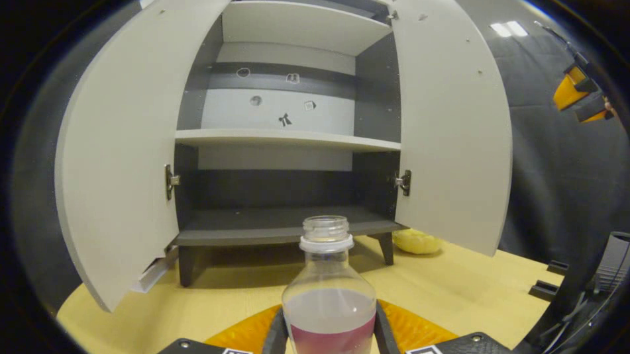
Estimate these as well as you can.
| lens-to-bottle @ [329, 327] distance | 90 mm |
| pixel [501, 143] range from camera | 234 mm |
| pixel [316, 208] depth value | 607 mm |
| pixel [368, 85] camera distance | 646 mm |
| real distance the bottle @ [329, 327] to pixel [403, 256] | 516 mm |
